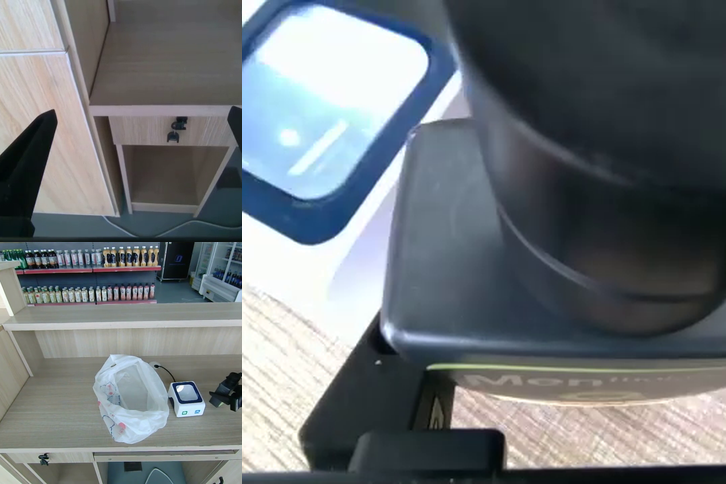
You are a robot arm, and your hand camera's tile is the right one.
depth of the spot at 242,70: 16.7 cm
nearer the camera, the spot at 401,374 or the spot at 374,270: the spot at 401,374
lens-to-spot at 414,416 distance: 7.5 cm
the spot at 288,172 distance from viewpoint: 14.5 cm
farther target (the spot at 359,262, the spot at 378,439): the spot at 359,262
